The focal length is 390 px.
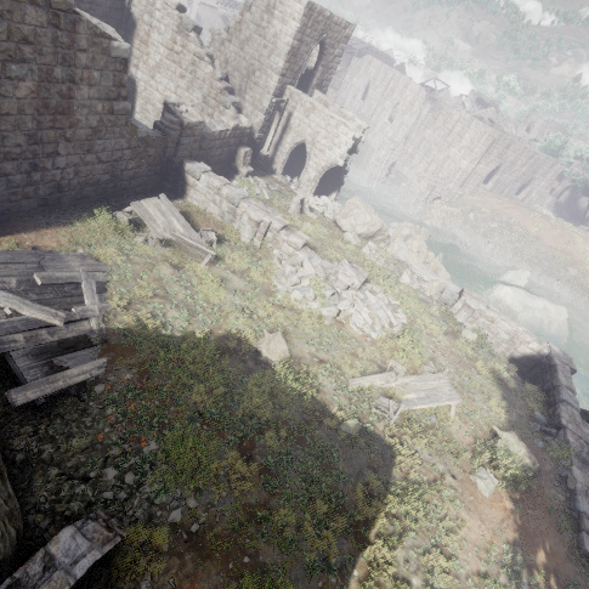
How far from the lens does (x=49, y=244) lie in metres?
12.5

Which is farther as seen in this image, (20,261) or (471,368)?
(471,368)

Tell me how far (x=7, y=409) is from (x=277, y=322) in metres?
7.60

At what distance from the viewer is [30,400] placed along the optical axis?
7.92 m

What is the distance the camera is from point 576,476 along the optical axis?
40.3 feet

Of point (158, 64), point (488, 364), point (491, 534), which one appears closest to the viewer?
point (491, 534)

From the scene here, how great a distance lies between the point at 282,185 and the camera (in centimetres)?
2570

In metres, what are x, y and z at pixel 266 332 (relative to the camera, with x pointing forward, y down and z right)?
(12.19, 1.16, -0.86)

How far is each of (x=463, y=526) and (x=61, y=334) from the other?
10896 millimetres

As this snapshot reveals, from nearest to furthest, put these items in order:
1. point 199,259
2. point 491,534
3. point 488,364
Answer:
point 491,534, point 199,259, point 488,364

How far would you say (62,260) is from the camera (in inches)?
439

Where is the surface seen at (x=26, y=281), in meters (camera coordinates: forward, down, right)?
(9.72, -0.35, -6.66)

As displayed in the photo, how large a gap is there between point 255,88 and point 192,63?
4.95 m

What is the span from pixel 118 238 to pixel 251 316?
18.4ft

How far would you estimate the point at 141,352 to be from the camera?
10.5 metres

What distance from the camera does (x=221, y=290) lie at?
13721mm

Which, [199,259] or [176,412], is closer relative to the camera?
[176,412]

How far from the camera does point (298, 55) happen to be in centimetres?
2341

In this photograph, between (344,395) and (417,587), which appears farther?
(344,395)

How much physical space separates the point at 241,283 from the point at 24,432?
26.5 feet

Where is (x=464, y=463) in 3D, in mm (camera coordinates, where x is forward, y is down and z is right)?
(11446, 4901, 4964)

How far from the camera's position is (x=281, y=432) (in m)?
9.85

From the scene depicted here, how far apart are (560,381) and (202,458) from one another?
1524cm
